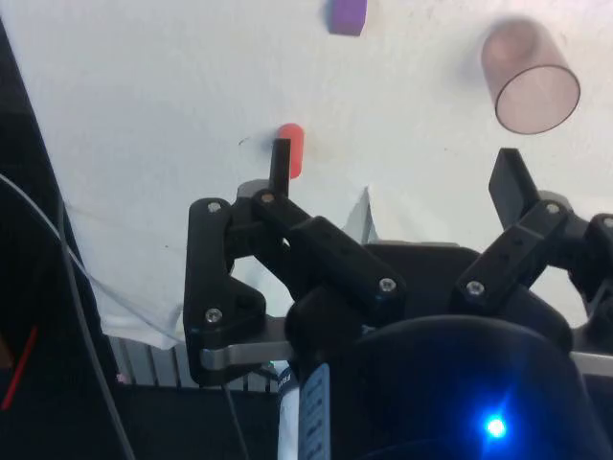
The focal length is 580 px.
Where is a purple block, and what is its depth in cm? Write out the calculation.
Location: (348, 21)
Edge pixels: (332, 16), (365, 18)
Apparent size = √((365 - 332)² + (18 - 16)²) = 33 px
Physical size ≈ 2.9 cm
Distance = focal length × physical size / apparent size = 580 × 2.9 / 33 = 51.0 cm
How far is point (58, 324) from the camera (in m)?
1.620
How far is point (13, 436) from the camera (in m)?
1.284
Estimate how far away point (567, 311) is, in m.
0.850
